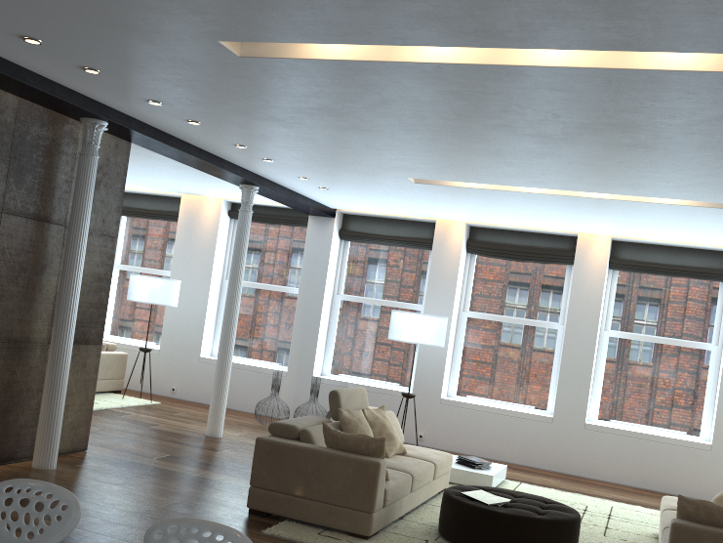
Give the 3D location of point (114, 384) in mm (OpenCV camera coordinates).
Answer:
(-3503, 1599, 12122)

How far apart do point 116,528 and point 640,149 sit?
434 cm

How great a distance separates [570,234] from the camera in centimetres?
1119

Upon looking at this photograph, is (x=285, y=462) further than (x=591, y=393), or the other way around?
(x=591, y=393)

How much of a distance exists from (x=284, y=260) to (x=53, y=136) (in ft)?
19.3

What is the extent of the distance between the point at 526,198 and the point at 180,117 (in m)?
3.61

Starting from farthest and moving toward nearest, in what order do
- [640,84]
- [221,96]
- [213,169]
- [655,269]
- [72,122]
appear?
[655,269]
[213,169]
[72,122]
[221,96]
[640,84]

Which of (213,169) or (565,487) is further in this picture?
(565,487)

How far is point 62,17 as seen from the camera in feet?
15.5

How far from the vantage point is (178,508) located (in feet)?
20.8

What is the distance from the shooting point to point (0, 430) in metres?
6.80

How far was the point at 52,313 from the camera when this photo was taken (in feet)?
23.8

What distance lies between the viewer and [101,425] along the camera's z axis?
30.9 feet

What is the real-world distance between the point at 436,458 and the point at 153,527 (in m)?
5.39

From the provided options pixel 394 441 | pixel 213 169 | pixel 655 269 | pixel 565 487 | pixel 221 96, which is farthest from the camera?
pixel 655 269

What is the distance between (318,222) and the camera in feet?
39.8

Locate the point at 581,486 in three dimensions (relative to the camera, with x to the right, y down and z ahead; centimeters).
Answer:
(253, 249, 1001)

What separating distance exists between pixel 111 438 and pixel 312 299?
4026mm

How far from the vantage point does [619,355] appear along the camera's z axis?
11036 mm

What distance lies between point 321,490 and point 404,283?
6015 mm

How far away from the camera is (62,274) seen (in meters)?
7.03

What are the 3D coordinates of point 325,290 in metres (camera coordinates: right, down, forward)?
(-0.50, 0.27, 12.03)

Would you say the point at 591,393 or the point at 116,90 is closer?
the point at 116,90
